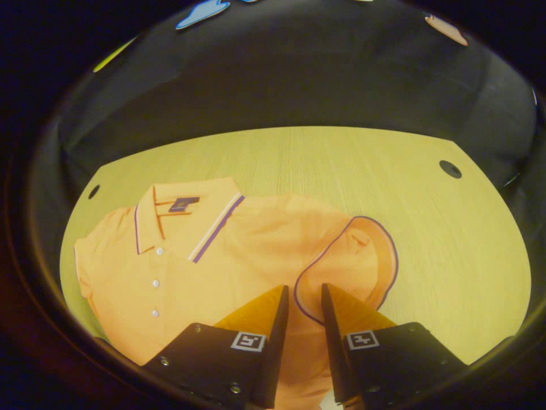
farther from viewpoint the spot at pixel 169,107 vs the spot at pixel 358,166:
spot at pixel 169,107
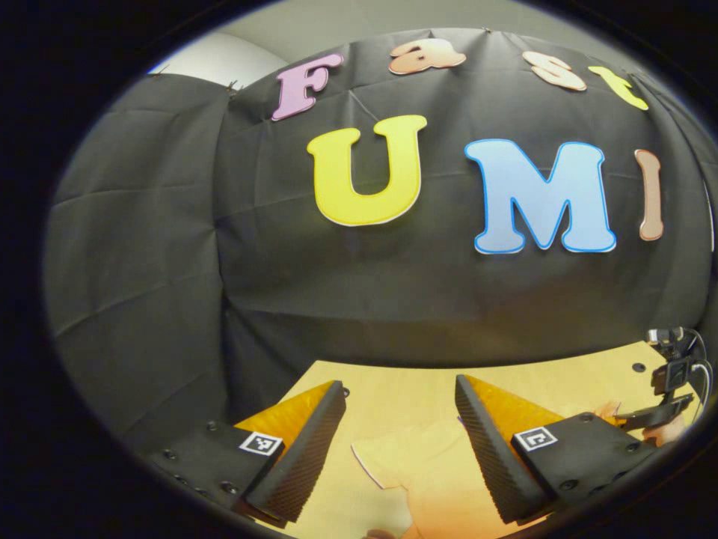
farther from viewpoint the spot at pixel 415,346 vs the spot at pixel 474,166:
spot at pixel 415,346
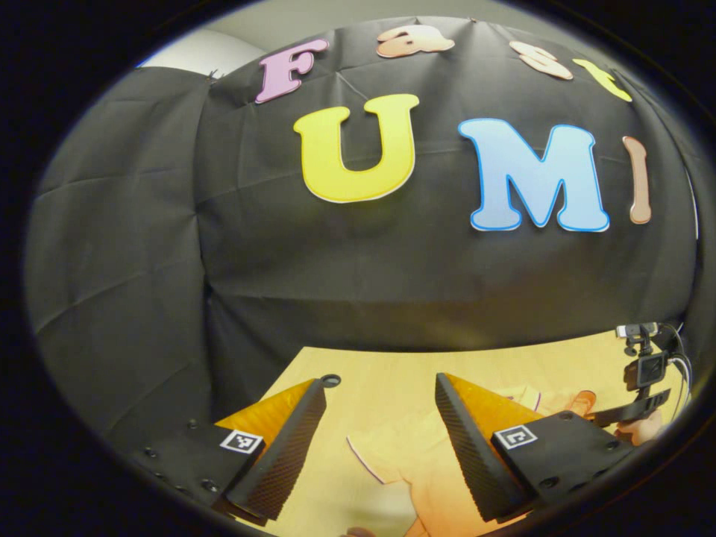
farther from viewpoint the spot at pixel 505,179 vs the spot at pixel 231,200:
spot at pixel 231,200
